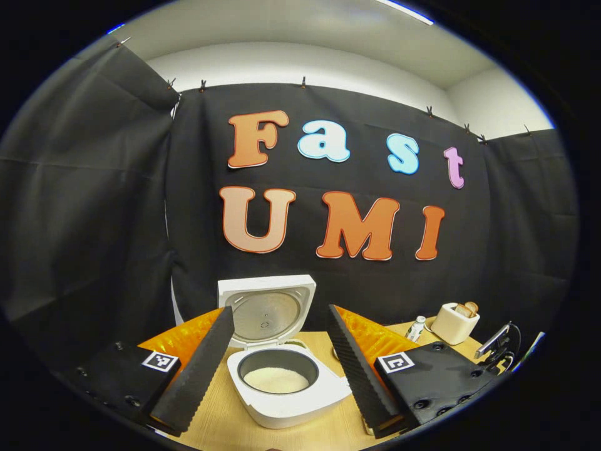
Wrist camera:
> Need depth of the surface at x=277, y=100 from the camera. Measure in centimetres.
About 76.7 cm
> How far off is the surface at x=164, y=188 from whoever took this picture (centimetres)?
About 75.8 cm
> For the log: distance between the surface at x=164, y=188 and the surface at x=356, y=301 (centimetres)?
About 106.8 cm
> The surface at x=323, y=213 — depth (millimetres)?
About 800 mm
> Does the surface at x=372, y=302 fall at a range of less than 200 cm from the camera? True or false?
True
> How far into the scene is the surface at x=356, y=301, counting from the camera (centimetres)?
About 83.1 cm
